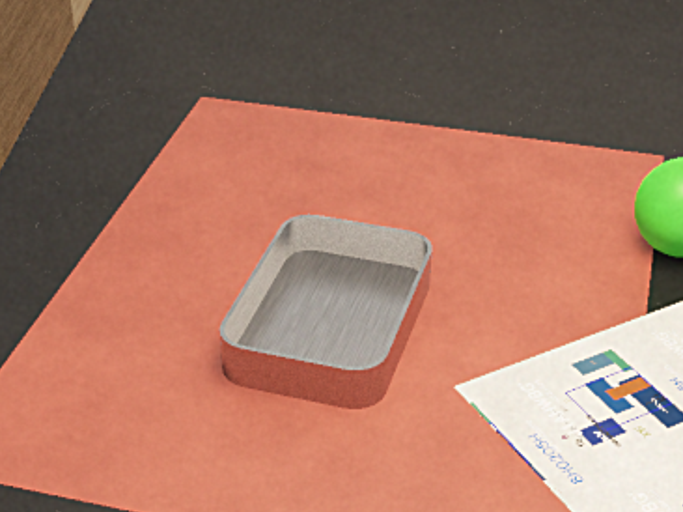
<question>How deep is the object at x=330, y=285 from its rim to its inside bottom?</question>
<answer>~27 mm.</answer>
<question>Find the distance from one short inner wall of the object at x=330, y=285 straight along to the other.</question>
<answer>~143 mm.</answer>
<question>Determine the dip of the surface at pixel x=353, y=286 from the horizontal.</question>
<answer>~0°.</answer>
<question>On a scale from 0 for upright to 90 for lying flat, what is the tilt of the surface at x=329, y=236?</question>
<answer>~0°.</answer>
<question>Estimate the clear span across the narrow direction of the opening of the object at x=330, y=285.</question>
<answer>~97 mm.</answer>
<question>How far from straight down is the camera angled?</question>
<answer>~55°.</answer>
